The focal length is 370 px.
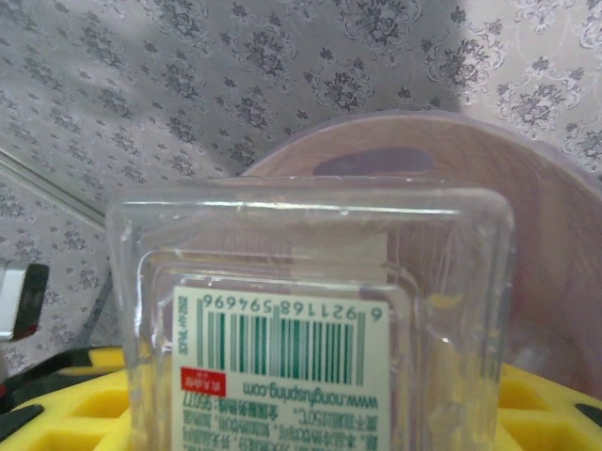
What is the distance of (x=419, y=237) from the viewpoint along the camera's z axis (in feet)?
0.18

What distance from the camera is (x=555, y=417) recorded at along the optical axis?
0.06 m

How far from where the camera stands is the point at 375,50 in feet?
1.09

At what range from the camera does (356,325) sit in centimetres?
5.2

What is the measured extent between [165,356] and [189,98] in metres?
0.43

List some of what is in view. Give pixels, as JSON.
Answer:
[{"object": "clear square plastic bottle", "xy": [310, 319]}]

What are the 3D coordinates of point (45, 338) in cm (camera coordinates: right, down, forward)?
(-48.3, 21.3, 68.4)

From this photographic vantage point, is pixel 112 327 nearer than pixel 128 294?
No

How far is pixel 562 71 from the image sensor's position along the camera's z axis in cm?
31.2

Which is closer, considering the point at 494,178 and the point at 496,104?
the point at 494,178

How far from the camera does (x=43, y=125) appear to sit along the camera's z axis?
546 mm

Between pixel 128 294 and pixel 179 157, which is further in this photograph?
pixel 179 157

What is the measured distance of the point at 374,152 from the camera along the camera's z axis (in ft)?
0.84

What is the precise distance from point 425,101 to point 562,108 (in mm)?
125

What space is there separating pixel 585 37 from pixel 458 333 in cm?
34.5

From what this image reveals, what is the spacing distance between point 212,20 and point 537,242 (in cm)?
32.5

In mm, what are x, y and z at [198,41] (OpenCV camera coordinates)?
(-103, -183, 362)

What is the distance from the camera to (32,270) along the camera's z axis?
0.670 ft
